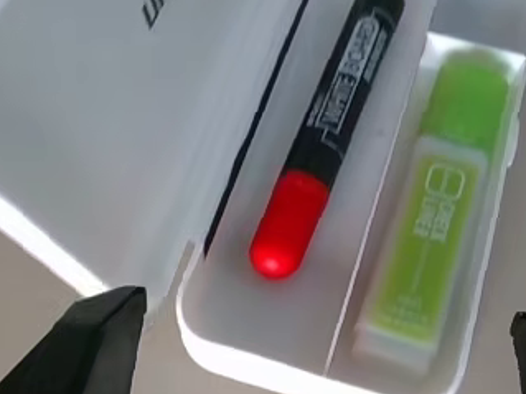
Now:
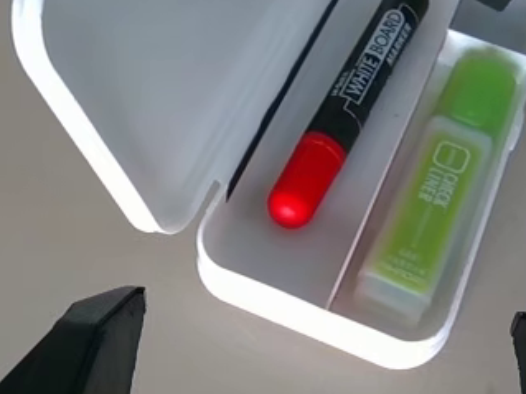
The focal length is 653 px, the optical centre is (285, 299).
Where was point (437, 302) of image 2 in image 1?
[444, 350]
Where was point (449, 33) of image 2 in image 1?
[429, 37]
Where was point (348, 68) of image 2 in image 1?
[322, 91]
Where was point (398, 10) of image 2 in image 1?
[371, 18]
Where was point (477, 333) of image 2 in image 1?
[491, 379]
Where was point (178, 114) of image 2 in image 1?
[138, 179]
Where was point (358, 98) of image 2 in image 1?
[336, 126]
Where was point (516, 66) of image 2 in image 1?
[506, 66]
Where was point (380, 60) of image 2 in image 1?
[356, 78]
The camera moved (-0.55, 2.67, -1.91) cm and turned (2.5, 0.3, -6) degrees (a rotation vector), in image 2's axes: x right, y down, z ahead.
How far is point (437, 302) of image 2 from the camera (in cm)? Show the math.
In image 1: (444, 350)
Lens distortion: small
Corrected for the turn = (444, 350) rotated by (-2.5, -0.3, 6) degrees = (433, 395)
Parallax in y = 395 − 302 = 93 px
Pixels from centre = 395 − 299 = 96 px
Depth = (focal length × move down − pixels from centre × move ahead) ÷ parallax = (653 × 2.67 − 96 × (-1.91)) ÷ 93 = (1743.51 − (-183.36)) ÷ 93 = 1926.87 ÷ 93 = 20.7 cm
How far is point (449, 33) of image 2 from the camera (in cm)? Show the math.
In image 1: (429, 37)
Lens distortion: small
Corrected for the turn = (429, 37) rotated by (-2.5, -0.3, 6) degrees = (448, 86)
Parallax in y = 86 − 33 = 53 px
Pixels from centre = 86 − 299 = -213 px
Depth = (focal length × move down − pixels from centre × move ahead) ÷ parallax = (653 × 2.67 − (-213) × (-1.91)) ÷ 53 = (1743.51 − 406.83) ÷ 53 = 1336.68 ÷ 53 = 25.2 cm
